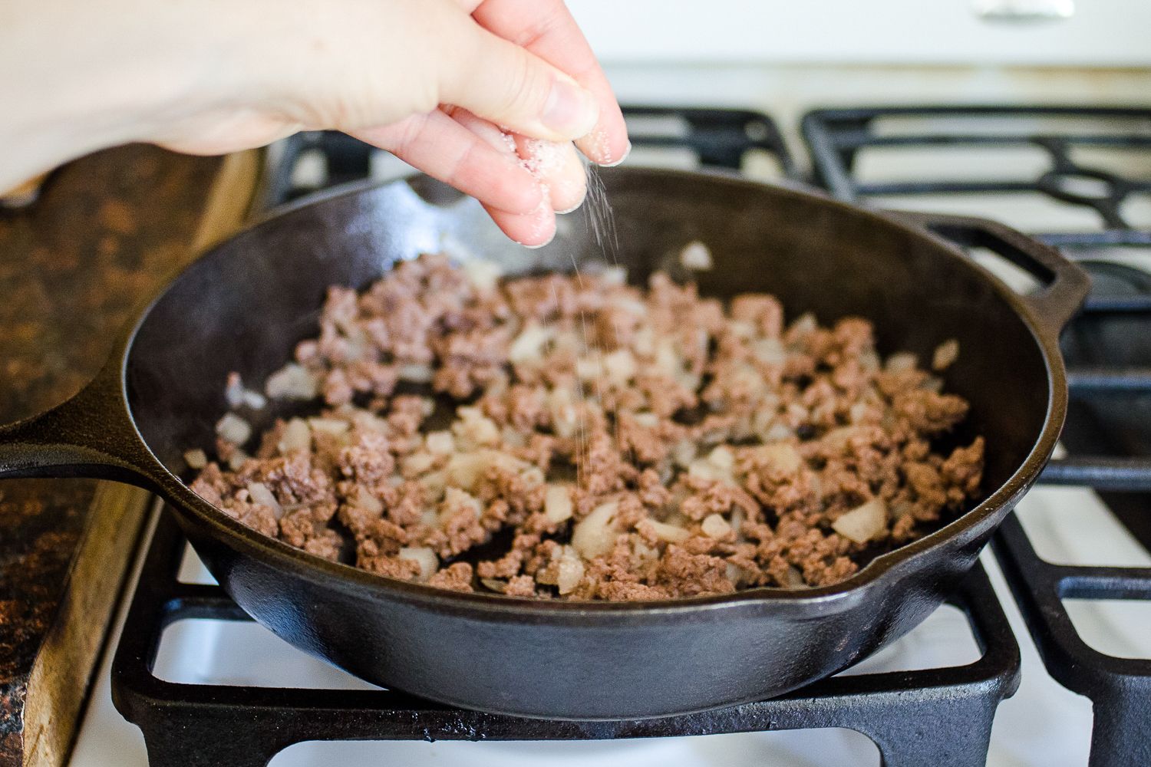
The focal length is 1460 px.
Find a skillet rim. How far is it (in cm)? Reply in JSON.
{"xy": [611, 608], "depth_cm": 41.5}
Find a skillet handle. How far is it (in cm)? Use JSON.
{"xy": [1020, 255], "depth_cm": 58.8}
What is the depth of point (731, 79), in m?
0.806
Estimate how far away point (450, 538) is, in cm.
53.5
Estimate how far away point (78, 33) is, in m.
0.404
